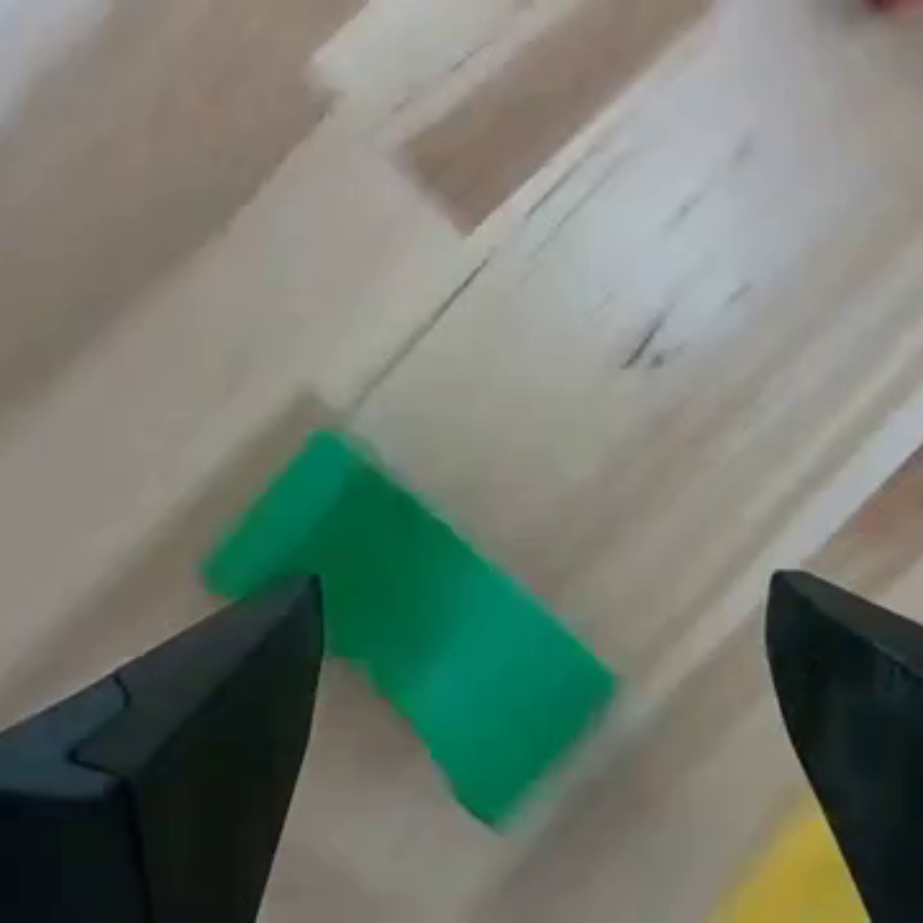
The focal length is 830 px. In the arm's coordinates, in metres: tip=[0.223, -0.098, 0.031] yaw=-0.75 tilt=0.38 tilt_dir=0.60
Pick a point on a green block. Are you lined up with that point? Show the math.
Green block: pixel (475, 662)
Where the gripper would land: (520, 584)
Offset right in the picture ~ -0.008 m
Offset up in the picture ~ -0.013 m
Picture right, in the arm's axes = (cos(yaw), sin(yaw)) = (cos(-0.75), sin(-0.75)) = (0.732, -0.682)
Picture up, in the arm's axes = (-sin(yaw), cos(yaw)) = (0.682, 0.732)
Move = offset right * picture right + offset up * picture up = -0.008 * (0.732, -0.682) + (-0.013) * (0.682, 0.732) = (-0.015, -0.004) m
Goal = tip + move = (0.223, -0.098) + (-0.015, -0.004) = (0.208, -0.102) m
Length of the move = sqrt((-0.015)**2 + (-0.004)**2) = 0.016 m
Lined up (within 0.02 m)? 0.016 < 0.02, so yes
